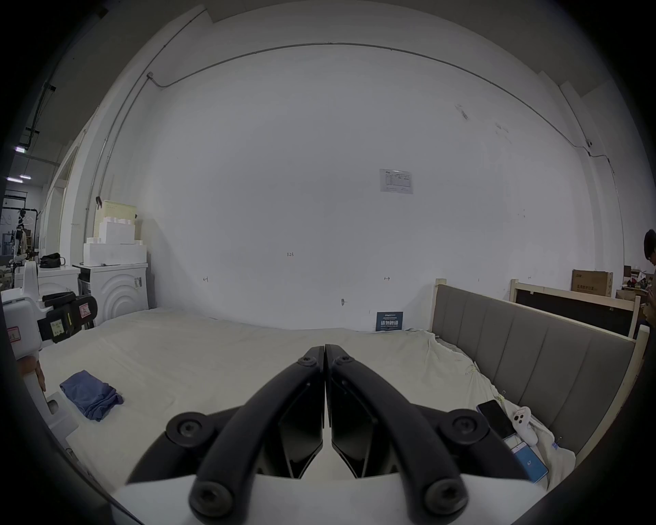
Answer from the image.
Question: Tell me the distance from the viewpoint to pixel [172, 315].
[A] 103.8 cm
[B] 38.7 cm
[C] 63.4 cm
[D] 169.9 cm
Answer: A

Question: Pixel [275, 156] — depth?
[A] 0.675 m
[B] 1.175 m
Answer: B

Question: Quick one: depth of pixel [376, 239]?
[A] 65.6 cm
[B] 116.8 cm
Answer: B

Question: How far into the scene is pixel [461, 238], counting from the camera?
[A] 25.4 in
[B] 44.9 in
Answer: B

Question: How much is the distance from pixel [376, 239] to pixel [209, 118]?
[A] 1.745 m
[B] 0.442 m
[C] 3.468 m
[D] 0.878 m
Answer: A

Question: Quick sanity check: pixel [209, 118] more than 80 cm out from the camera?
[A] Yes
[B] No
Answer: A

